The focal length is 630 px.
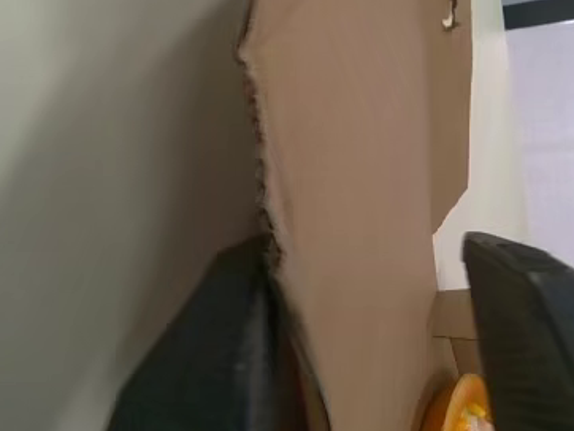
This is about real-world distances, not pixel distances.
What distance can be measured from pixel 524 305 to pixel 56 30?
2.84 inches

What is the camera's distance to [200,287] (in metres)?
0.077

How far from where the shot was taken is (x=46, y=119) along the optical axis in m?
0.086

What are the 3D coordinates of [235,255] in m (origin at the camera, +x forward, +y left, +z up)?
(0.082, 0.007, -0.005)

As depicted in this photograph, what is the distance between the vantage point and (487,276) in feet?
0.288

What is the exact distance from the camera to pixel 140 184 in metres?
0.097

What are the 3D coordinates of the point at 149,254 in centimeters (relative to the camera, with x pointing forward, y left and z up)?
(9.7, 2.1, -0.6)

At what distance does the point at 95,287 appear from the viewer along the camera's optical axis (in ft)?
0.294

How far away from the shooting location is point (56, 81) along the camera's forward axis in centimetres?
8.8

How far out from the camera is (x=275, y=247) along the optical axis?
0.082 m

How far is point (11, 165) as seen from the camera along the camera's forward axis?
82 mm

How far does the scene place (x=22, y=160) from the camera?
3.27 inches

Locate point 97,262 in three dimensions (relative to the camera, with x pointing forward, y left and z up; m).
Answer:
(0.090, 0.027, -0.007)

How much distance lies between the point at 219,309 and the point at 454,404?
20.5cm
